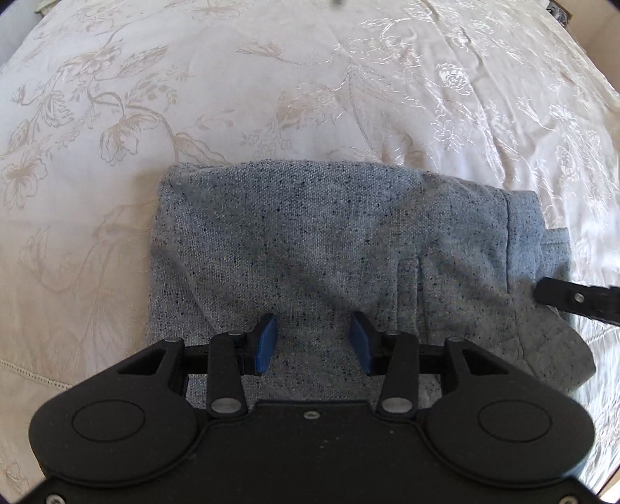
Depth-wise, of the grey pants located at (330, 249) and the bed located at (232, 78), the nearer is the grey pants.
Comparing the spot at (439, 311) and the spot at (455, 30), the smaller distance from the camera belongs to the spot at (439, 311).
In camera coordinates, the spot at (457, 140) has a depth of 221 millimetres.
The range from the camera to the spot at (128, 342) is 144 millimetres.
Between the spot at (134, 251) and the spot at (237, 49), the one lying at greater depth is the spot at (237, 49).
